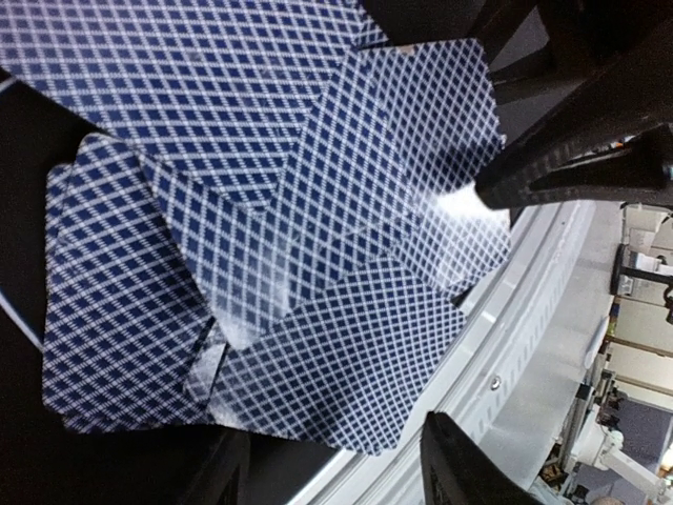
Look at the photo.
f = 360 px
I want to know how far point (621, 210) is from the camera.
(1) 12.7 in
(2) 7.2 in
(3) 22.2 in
3
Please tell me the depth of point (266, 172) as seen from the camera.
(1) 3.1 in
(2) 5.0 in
1
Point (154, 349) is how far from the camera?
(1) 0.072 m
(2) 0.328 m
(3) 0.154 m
1
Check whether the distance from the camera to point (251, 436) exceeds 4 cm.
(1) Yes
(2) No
1
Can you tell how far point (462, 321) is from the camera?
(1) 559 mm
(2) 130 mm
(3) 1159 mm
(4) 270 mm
2
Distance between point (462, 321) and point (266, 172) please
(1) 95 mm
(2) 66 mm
1
